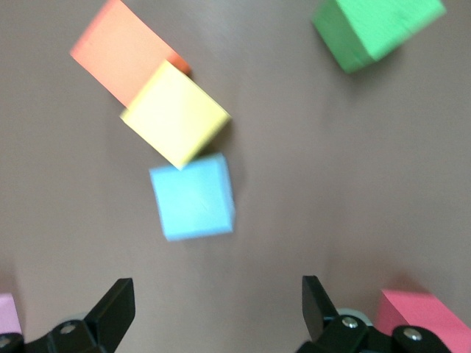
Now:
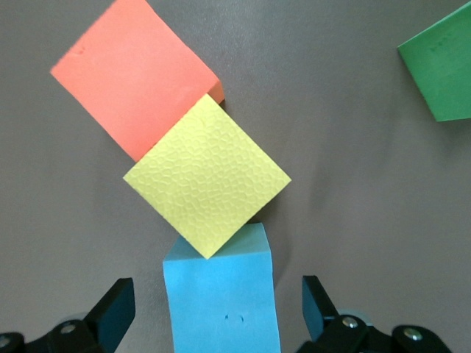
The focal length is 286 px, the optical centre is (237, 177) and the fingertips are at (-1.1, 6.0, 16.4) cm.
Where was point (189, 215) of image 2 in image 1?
[163, 139]
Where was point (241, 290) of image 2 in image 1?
[205, 191]
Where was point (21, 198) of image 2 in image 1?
[56, 147]
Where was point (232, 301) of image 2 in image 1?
[200, 199]
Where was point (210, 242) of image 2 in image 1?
[180, 157]
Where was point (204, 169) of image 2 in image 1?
[169, 108]
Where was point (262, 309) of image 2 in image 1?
[219, 203]
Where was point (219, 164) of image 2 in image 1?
[178, 104]
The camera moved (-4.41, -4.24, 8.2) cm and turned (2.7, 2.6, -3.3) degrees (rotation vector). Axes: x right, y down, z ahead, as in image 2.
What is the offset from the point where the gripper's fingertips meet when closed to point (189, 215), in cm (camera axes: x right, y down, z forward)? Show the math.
In image 1: (163, 139)
Lens distortion: small
Without the rotation = (163, 139) rotated by (-2.7, -2.6, 3.3) degrees = (151, 148)
Disparity in y = 148 − 215 = -67 px
Pixels from centre = 148 − 177 = -29 px
Depth = (focal length × move down − pixels from centre × move ahead) / disparity = (286 × (-4.24) − (-29) × 8.2) / (-67) = (-1212.64 − (-237.8)) / (-67) = -974.84 / (-67) = 14.5 cm
Right of the camera = (x − centre x) × depth / focal length = (189 − 237) × 14.5 / 286 = -2.4 cm
Down from the camera = (y − centre y) × depth / focal length = (215 − 177) × 14.5 / 286 = 1.9 cm
From the fingertips = (right, down, depth) − fingertips = (-2.4, 1.9, 14.5) − (-1.1, 6.0, 16.4) = (-1.3, -4.1, -1.9) cm
Between the fingers? no
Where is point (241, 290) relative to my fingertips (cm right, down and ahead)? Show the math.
In image 1: (205, 191)
Lens distortion: small
Without the rotation = (205, 191) rotated by (-2.7, -2.6, 3.3) degrees = (191, 202)
Disparity in y = 202 − 290 = -88 px
Pixels from centre = 202 − 177 = 25 px
Depth = (focal length × move down − pixels from centre × move ahead) / disparity = (286 × (-4.24) − 25 × 8.2) / (-88) = (-1212.64 − 205) / (-88) = -1417.64 / (-88) = 16.1 cm
Right of the camera = (x − centre x) × depth / focal length = (241 − 237) × 16.1 / 286 = 0.2 cm
Down from the camera = (y − centre y) × depth / focal length = (290 − 177) × 16.1 / 286 = 6.4 cm
From the fingertips = (right, down, depth) − fingertips = (0.2, 6.4, 16.1) − (-1.1, 6.0, 16.4) = (1.3, 0.4, -0.3) cm
Between the fingers? yes
